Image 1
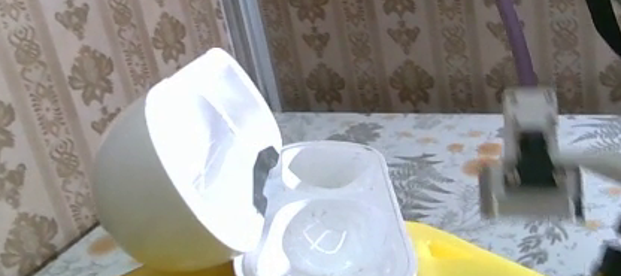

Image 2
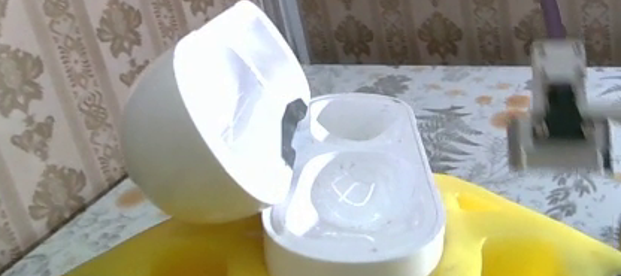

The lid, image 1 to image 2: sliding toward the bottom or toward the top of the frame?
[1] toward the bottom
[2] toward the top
[2] toward the top
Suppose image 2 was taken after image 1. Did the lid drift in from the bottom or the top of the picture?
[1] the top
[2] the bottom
[2] the bottom
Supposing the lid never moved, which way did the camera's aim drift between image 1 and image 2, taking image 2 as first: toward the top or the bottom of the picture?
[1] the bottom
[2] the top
[2] the top
